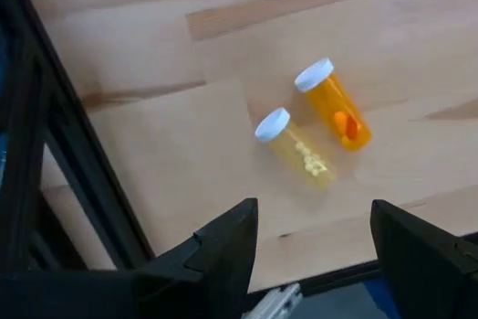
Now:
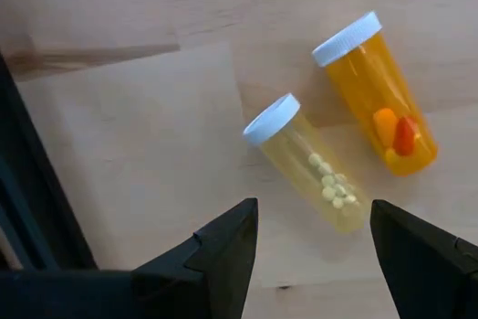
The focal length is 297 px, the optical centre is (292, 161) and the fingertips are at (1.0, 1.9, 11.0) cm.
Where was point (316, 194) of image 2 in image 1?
[301, 168]
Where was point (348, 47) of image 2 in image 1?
[316, 81]
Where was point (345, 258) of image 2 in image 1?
[323, 209]
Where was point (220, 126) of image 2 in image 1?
[236, 131]
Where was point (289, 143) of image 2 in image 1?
[283, 138]
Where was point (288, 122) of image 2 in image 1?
[284, 126]
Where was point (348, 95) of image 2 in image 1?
[318, 107]
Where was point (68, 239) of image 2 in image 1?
[132, 225]
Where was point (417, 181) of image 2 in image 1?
[360, 153]
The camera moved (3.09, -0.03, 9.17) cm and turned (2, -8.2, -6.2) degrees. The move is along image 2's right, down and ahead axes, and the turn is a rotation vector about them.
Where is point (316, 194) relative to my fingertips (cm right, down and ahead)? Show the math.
In image 1: (301, 168)
Lens distortion: small
Corrected for the turn = (301, 168) rotated by (-2, 8.2, 6.2) degrees = (343, 182)
Parallax in x = 343 - 316 = 27 px
Pixels from centre = 343 - 292 = 51 px
Depth = (focal length · move right - pixels from centre · move ahead) / parallax = (297 · 3.09 - 51 · 9.17) / 27 = (917.73 - 467.67) / 27 = 450.06 / 27 = 16.7 cm
Right of the camera = (x - centre x) · depth / focal length = (316 - 292) · 16.7 / 297 = 1.3 cm
Down from the camera = (y - centre y) · depth / focal length = (194 - 161) · 16.7 / 297 = 1.9 cm
Offset = (right, down, depth) - fingertips = (1.3, 1.9, 16.7) - (1.0, 1.9, 11.0) = (0.3, 0.0, 5.7) cm
Would the fingertips close on that exact spot? no
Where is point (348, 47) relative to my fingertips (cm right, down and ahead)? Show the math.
In image 1: (316, 81)
Lens distortion: small
Corrected for the turn = (316, 81) rotated by (-2, 8.2, 6.2) degrees = (367, 96)
Parallax in y = 96 - 47 = 49 px
Pixels from centre = 96 - 161 = -65 px
Depth = (focal length · move down - pixels from centre · move ahead) / parallax = (297 · (-0.03) - (-65) · 9.17) / 49 = (-8.91 - (-596.05)) / 49 = 587.14 / 49 = 12.0 cm
Right of the camera = (x - centre x) · depth / focal length = (348 - 292) · 12.0 / 297 = 2.3 cm
Down from the camera = (y - centre y) · depth / focal length = (47 - 161) · 12.0 / 297 = -4.6 cm
Offset = (right, down, depth) - fingertips = (2.3, -4.6, 12.0) - (1.0, 1.9, 11.0) = (1.3, -6.5, 1.0) cm
Would the fingertips close on that exact spot? no
